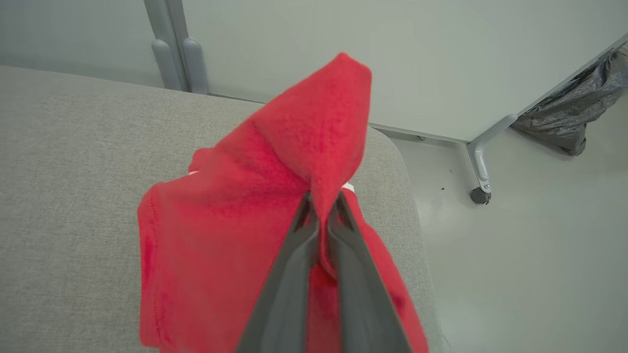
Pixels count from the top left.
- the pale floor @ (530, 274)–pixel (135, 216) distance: 93 centimetres
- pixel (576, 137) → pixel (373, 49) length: 88 centimetres
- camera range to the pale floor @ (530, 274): 66 centimetres
